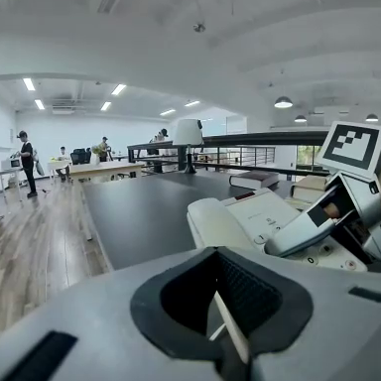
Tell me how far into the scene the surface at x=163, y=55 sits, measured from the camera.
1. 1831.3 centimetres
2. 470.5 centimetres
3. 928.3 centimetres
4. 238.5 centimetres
4.
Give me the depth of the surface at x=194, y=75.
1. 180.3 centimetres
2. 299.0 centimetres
2.
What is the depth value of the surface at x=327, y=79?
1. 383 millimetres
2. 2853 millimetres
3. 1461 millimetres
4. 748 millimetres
2.
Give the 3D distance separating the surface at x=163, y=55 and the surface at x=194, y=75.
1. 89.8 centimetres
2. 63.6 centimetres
1.
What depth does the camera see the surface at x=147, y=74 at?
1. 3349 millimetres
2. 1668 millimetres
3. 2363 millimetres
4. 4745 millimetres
3.
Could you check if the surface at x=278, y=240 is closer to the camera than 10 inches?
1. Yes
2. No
1.
